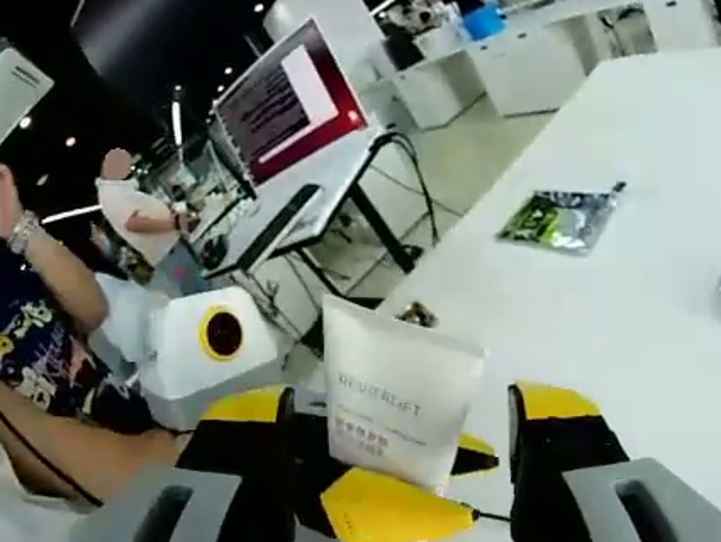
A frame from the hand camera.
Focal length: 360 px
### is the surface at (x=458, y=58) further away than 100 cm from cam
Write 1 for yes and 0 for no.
1

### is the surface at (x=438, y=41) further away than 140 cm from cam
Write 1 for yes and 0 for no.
1

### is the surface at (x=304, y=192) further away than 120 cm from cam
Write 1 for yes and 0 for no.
0

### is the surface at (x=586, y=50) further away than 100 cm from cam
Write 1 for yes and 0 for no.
1

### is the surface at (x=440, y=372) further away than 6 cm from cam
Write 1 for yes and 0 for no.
1

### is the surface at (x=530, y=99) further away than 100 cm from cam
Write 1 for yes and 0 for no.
1

